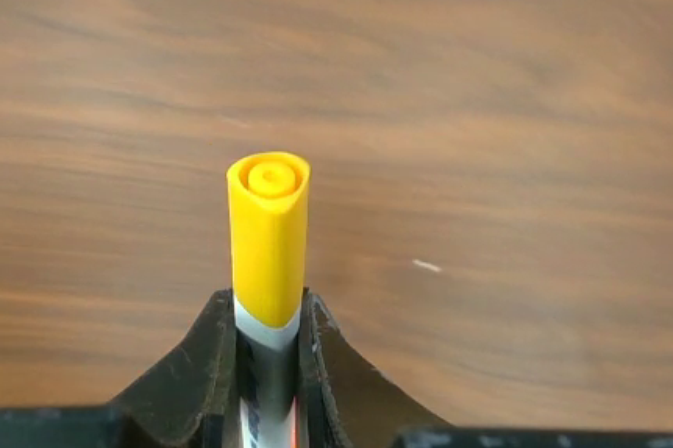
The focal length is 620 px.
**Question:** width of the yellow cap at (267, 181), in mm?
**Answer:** Somewhere near 12 millimetres.

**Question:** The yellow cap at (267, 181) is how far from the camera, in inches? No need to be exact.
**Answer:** I'd say 4 inches.

